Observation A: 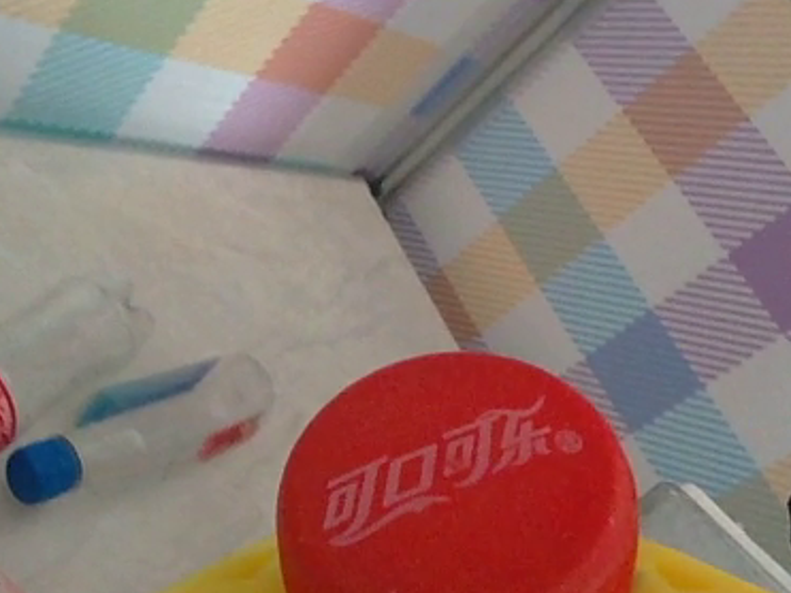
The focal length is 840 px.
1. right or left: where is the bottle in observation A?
left
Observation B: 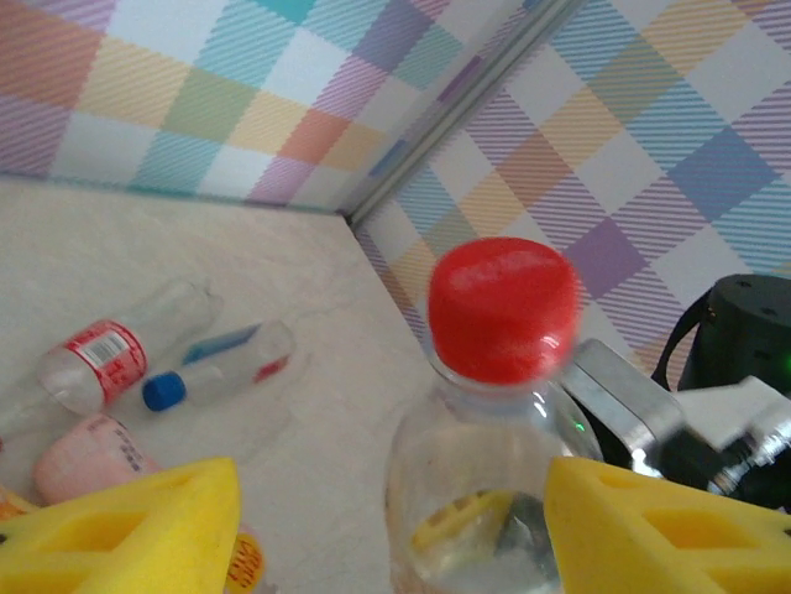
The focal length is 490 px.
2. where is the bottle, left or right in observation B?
left
